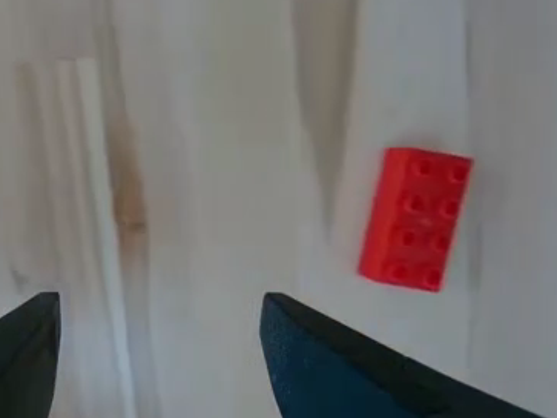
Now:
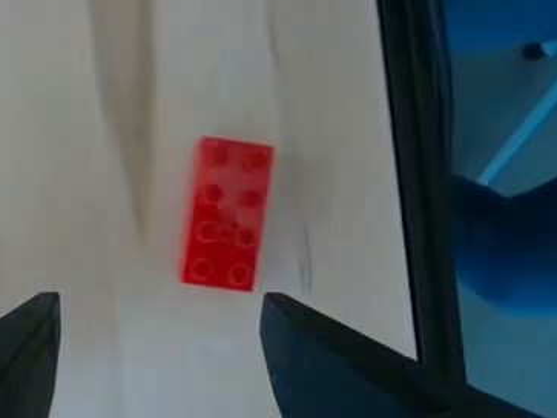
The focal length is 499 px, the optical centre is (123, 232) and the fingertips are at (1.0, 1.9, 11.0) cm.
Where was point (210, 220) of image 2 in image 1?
[409, 226]
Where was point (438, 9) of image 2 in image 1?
out of view
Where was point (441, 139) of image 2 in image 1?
out of view
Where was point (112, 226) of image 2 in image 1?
[298, 225]
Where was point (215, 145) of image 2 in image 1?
[419, 157]
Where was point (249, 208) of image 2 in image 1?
[446, 216]
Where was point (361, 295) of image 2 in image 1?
[523, 295]
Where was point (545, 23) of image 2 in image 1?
out of view
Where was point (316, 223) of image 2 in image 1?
[491, 225]
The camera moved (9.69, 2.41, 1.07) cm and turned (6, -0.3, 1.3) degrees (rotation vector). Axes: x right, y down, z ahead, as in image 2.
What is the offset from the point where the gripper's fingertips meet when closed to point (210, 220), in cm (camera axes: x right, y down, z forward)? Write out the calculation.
In image 1: (409, 226)
Lens distortion: small
Corrected for the turn = (409, 226) rotated by (-6, 0.3, -1.3) degrees = (414, 272)
Shift in x = 414 - 210 = 204 px
Pixels from centre = 414 - 123 = 291 px
Depth = (focal length * move right - pixels from centre * move ahead) / shift = (499 * 9.69 - 291 * 1.07) / 204 = (4835.31 - 311.37) / 204 = 4523.94 / 204 = 22.2 cm
Right of the camera = (x - centre x) * depth / focal length = (210 - 123) * 22.2 / 499 = 3.9 cm
Down from the camera = (y - centre y) * depth / focal length = (220 - 232) * 22.2 / 499 = -0.5 cm
Offset = (right, down, depth) - fingertips = (3.9, -0.5, 22.2) - (1.0, 1.9, 11.0) = (2.9, -2.4, 11.2) cm
Between the fingers? no
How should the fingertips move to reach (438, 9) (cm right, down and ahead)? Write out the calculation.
In image 1: out of view, so can't triangulate
Depth ≈ 23.2 cm
Right of the camera ≈ 14.9 cm
Down from the camera ≈ -10.5 cm
Offset = (right, down, depth) - fingertips = (14.9, -10.5, 23.2) - (1.0, 1.9, 11.0) = (13.9, -12.4, 12.2) cm
Between the fingers? no
